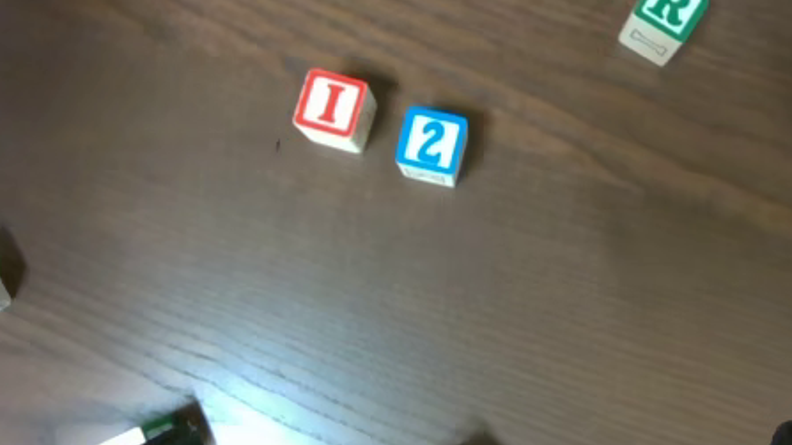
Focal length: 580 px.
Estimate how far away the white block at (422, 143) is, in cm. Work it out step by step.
Actual span ≈ 3.2 cm
Endpoints: (399, 138), (463, 153)
Span in pixels = √((463 - 399)² + (153 - 138)²) = 66 px
Depth = focal length × actual span / span in pixels = 580 × 3.2 / 66 = 28.1 cm
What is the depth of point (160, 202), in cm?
30.7
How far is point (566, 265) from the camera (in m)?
0.305
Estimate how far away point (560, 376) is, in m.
0.301
